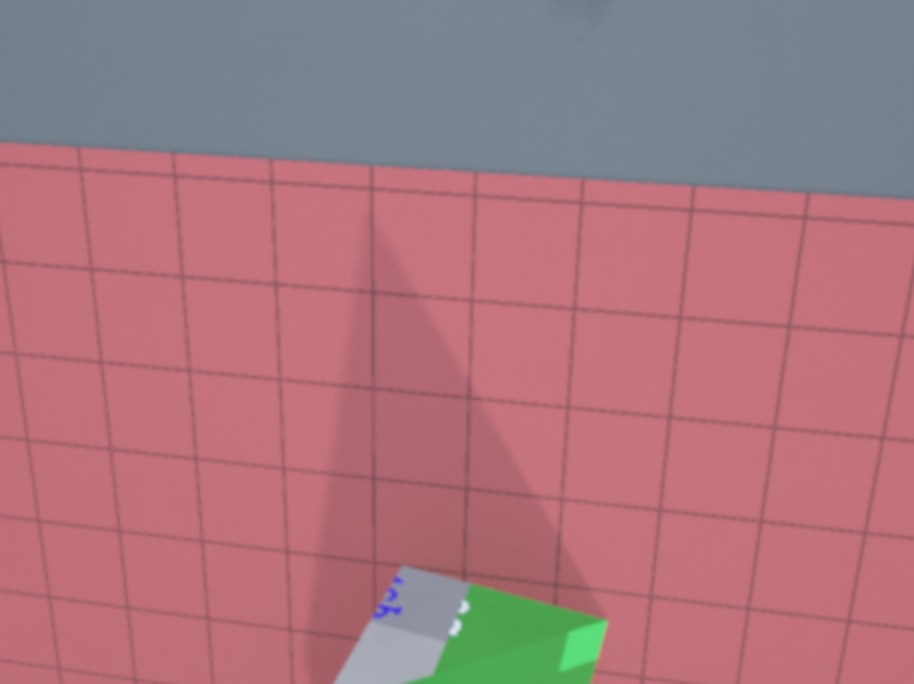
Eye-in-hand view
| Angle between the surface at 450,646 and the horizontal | 90° |
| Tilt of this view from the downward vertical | 20° |
